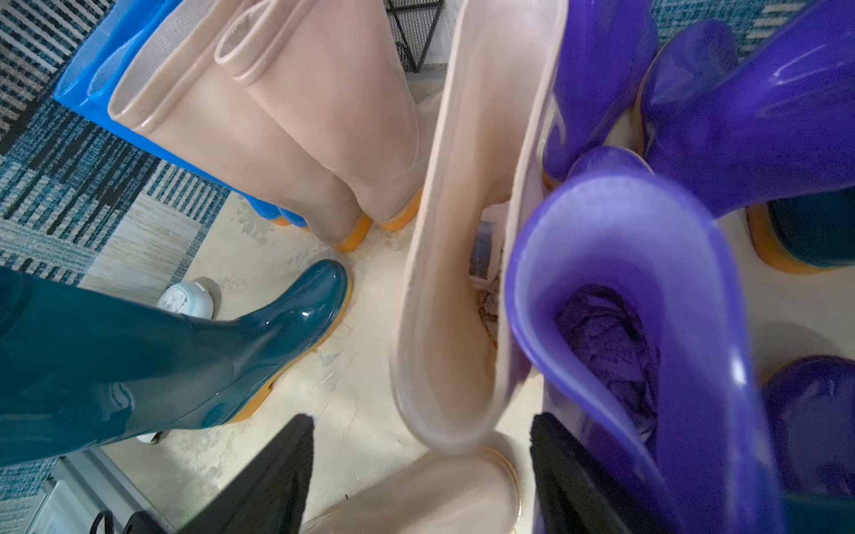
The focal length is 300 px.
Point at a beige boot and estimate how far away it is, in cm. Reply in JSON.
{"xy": [310, 54], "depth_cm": 21.6}
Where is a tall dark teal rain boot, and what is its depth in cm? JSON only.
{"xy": [114, 370], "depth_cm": 23.8}
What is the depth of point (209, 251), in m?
0.556
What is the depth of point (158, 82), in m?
0.215
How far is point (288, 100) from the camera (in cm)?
22.3
